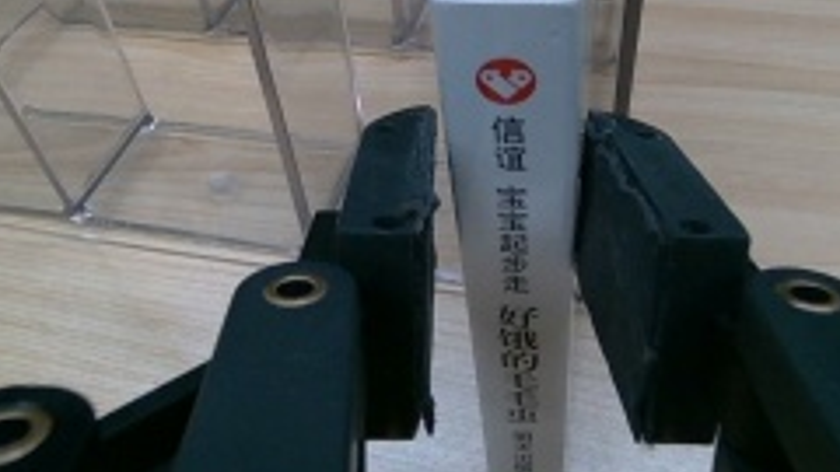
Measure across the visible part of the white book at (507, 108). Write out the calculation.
Actual size ≈ 1.6 cm
Edge pixels: (441, 104), (581, 113)
Size in pixels = √((581 − 441)² + (113 − 104)²) = 140 px
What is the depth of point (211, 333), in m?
0.21
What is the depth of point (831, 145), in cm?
23.8
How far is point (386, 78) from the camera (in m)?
0.28
